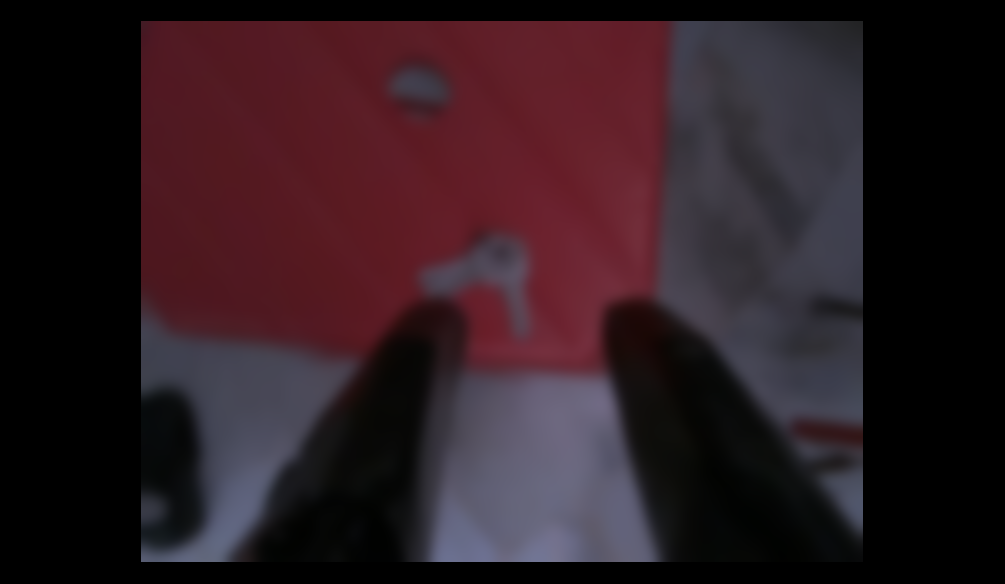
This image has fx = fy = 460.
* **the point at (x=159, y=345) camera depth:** 0.58 metres
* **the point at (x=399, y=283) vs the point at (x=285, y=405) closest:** the point at (x=399, y=283)
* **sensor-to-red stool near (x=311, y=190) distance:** 0.20 metres
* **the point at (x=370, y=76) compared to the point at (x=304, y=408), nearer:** the point at (x=370, y=76)
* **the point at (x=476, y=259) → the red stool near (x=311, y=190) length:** 0.08 metres
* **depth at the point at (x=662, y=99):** 0.22 metres
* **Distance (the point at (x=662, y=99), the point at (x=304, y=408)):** 0.56 metres
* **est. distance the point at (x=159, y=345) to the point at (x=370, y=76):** 0.56 metres
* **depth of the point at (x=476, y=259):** 0.20 metres
